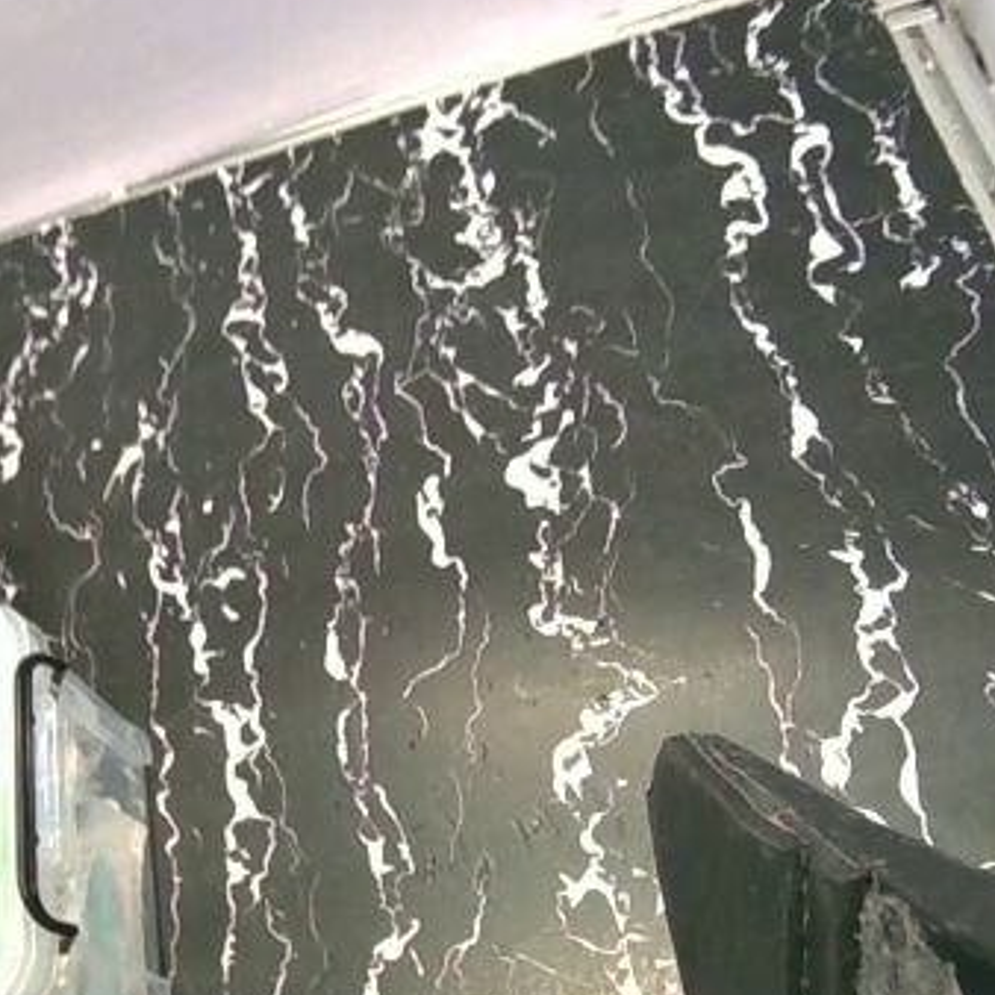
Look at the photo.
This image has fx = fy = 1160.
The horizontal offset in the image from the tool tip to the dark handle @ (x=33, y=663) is 118 mm left.
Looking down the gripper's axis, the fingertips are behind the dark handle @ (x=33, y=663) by 190 mm.
